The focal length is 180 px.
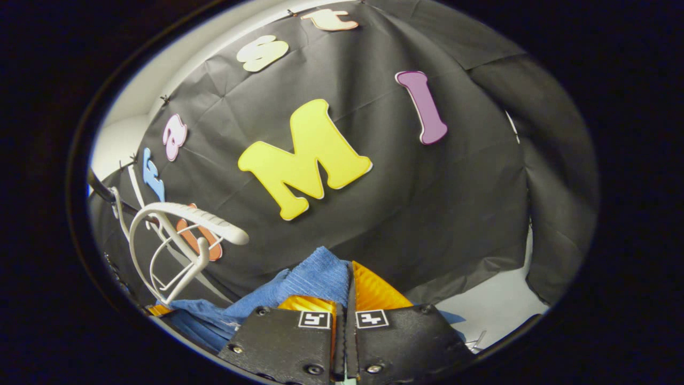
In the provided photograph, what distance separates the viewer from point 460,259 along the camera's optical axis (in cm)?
72.4

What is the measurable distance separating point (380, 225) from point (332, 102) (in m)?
0.47

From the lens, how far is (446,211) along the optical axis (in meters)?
0.57

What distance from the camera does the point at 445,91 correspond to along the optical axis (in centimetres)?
40.7

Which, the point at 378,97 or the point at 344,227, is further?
the point at 344,227

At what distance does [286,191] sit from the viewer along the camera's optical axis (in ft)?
1.61

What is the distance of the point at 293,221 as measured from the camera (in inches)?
21.00

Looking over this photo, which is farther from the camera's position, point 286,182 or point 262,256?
point 262,256

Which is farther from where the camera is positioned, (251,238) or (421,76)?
(251,238)

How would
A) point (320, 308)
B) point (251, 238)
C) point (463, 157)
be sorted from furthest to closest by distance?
point (251, 238) → point (463, 157) → point (320, 308)

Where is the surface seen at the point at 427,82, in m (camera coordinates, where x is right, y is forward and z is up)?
(0.289, 0.403, 0.444)

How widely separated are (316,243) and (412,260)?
437 mm

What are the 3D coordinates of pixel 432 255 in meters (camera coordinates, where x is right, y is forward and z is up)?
(0.419, 0.682, -0.315)

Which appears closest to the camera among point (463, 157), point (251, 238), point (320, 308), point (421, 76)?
point (320, 308)

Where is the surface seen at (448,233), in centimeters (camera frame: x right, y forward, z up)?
(45.2, 62.5, -18.0)

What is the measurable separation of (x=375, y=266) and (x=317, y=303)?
2.070 ft

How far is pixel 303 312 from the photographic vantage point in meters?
0.06

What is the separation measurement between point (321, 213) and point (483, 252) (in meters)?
0.94

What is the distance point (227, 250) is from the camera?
582 millimetres

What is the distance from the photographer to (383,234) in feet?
1.89

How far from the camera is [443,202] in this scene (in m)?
0.56

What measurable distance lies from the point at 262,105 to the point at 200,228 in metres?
0.63

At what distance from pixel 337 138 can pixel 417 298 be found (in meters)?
1.08
